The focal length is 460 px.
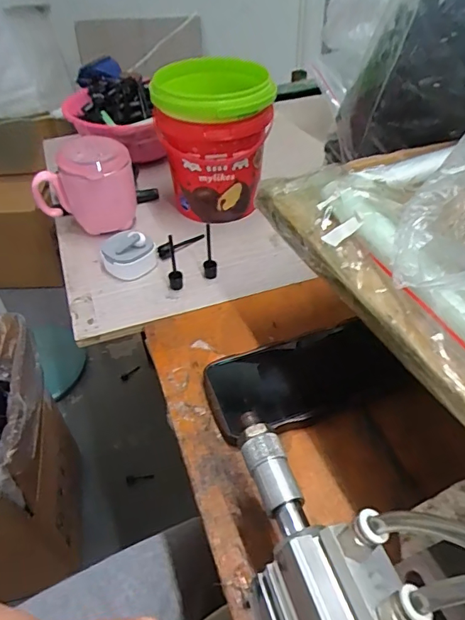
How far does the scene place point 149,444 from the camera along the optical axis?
1144mm

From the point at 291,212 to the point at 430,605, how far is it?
0.241m

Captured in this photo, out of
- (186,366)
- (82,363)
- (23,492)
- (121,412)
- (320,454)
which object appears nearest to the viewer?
(320,454)

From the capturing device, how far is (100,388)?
1.285 metres

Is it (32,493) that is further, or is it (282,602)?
(32,493)

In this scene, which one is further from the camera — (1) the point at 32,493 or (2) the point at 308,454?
(1) the point at 32,493

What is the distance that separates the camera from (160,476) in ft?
3.629

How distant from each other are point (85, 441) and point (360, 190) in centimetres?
103.4

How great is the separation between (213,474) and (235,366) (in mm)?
91

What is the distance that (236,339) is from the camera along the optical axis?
433 mm

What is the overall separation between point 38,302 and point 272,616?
1556 millimetres

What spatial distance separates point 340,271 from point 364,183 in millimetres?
81

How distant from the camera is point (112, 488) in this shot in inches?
42.56

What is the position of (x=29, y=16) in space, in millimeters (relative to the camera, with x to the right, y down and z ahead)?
(-575, -832, 1318)

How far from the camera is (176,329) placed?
1.453 ft

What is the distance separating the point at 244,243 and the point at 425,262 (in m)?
0.331

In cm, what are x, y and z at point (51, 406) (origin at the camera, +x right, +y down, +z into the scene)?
(-37.9, 20.2, 97.0)

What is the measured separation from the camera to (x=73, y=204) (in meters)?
0.548

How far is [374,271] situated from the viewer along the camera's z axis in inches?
10.75

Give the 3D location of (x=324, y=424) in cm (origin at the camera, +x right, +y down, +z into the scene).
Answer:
(7.1, 8.7, 35.6)

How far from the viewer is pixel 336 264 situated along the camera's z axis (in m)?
0.289

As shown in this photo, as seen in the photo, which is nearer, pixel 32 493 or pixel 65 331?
pixel 32 493

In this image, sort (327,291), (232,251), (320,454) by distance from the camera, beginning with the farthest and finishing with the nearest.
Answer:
(232,251) > (327,291) > (320,454)
